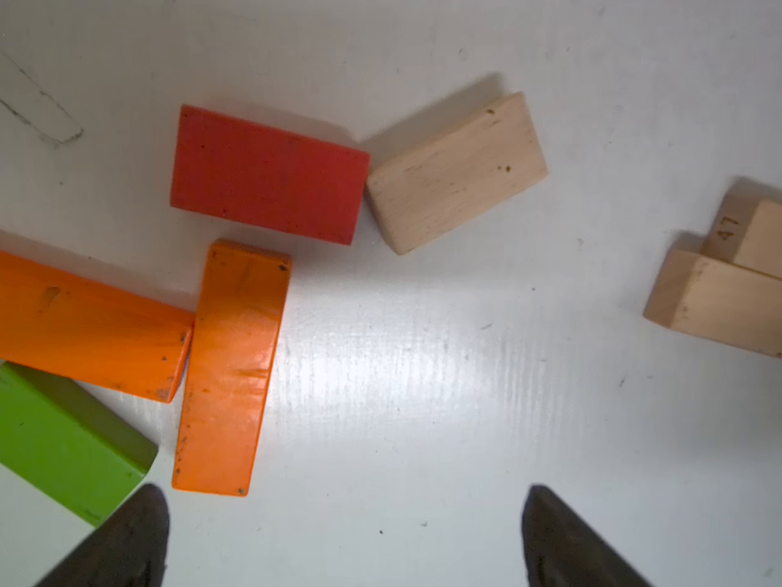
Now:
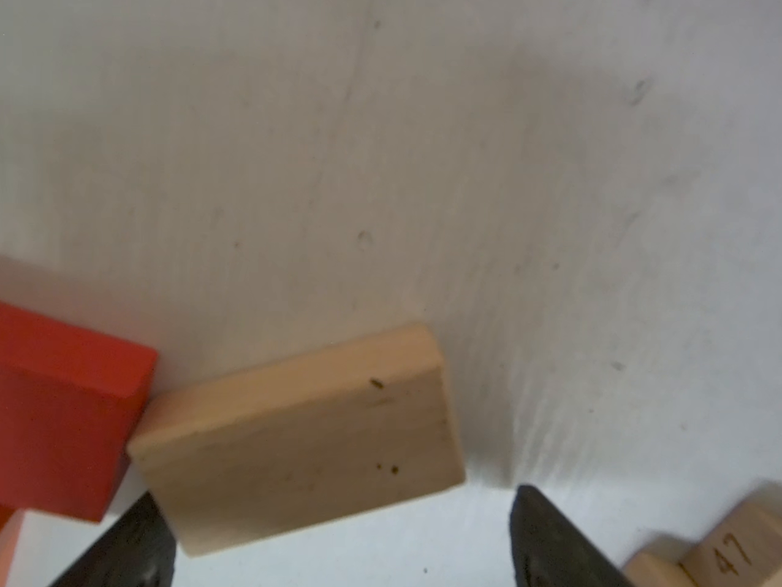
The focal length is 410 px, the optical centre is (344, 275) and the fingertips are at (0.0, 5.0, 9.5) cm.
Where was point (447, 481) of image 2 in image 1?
[538, 172]
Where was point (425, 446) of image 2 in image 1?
[522, 149]
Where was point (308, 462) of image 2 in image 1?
[461, 172]
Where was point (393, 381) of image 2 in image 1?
[499, 108]
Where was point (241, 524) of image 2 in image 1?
[429, 223]
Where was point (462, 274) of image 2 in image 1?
[518, 63]
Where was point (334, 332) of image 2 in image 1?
[456, 112]
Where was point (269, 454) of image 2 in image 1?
[440, 169]
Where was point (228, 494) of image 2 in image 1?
[421, 201]
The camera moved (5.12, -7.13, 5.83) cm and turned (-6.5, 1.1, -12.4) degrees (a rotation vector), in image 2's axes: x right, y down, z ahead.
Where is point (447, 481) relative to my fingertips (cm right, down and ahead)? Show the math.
Match in image 1: (538, 172)
Lens distortion: small, but non-square pixels can throw off triangulation
Estimated depth ≈ 8.1 cm
Right of the camera ≈ 2.0 cm
Down from the camera ≈ 3.8 cm
Offset = (right, down, depth) - fingertips = (2.0, 3.8, 8.1) - (0.0, 5.0, 9.5) = (2.0, -1.2, -1.4) cm
Is that point where the fingertips would close? maybe
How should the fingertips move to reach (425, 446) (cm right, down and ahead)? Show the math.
Match in image 1: (522, 149)
Lens distortion: small, but non-square pixels can throw off triangulation
Estimated depth ≈ 7.7 cm
Right of the camera ≈ 1.5 cm
Down from the camera ≈ 3.0 cm
Offset = (right, down, depth) - fingertips = (1.5, 3.0, 7.7) - (0.0, 5.0, 9.5) = (1.5, -2.0, -1.8) cm
Is that point where the fingertips would close? no
